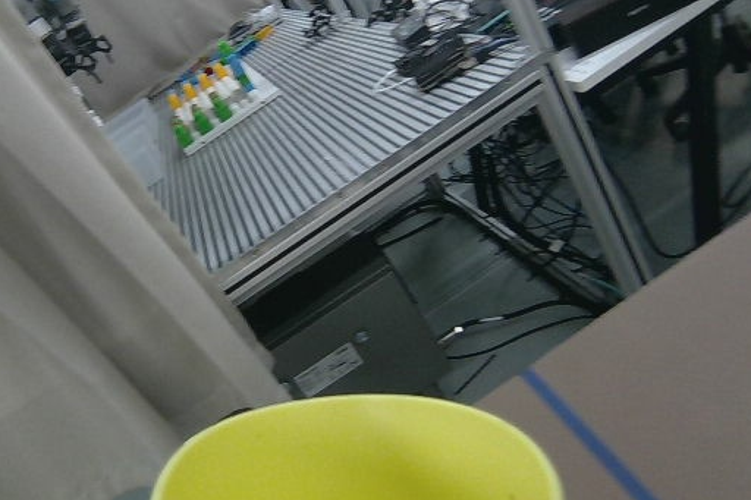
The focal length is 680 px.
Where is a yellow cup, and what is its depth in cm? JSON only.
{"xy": [364, 465], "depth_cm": 17.1}
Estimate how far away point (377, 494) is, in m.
0.170
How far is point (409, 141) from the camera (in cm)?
105.9
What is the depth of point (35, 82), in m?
0.701
